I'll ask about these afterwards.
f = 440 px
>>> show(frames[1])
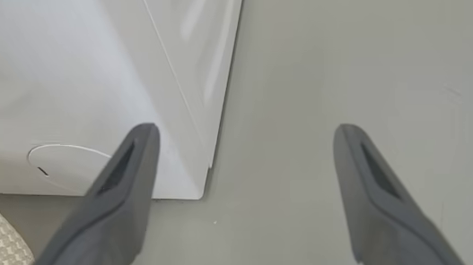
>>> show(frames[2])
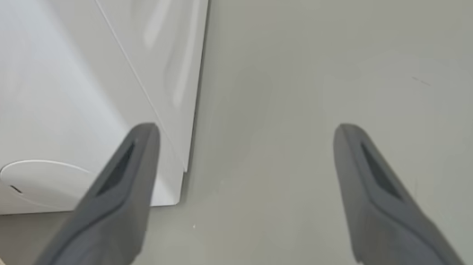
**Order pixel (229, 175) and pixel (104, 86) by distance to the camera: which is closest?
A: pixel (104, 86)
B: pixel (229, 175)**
A

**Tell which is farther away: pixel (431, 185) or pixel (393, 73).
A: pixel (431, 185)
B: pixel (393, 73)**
B

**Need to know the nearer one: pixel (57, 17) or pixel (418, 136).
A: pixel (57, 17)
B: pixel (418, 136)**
A

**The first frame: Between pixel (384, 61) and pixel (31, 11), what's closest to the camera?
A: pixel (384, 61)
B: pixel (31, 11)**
B

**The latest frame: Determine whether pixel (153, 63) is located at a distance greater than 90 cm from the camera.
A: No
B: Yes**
A

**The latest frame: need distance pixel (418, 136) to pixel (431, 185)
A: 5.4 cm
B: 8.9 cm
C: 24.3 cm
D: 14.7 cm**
A

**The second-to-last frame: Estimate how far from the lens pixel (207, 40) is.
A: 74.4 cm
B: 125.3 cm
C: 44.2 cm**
C

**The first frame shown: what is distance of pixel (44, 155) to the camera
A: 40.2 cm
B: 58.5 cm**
A

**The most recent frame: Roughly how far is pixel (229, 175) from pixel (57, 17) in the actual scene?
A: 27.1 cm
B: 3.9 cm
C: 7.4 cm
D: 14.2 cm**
A

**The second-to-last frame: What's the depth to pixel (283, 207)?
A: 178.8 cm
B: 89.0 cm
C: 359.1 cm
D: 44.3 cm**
D

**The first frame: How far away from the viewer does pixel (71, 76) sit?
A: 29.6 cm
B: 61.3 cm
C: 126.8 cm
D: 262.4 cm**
A

